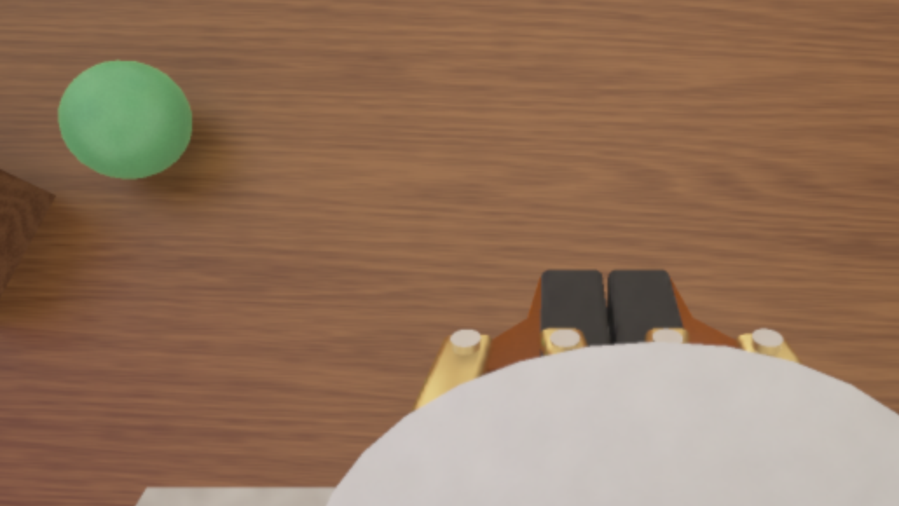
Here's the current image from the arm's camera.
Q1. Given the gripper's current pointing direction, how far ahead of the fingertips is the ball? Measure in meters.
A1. Around 0.110 m

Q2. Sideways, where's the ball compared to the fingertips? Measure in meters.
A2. Left by 0.144 m

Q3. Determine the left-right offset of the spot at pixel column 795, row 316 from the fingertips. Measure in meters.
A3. Right by 0.072 m

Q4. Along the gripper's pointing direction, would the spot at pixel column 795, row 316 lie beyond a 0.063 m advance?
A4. Yes

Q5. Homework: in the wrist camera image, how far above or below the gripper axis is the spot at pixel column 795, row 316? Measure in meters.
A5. Down by 0.064 m

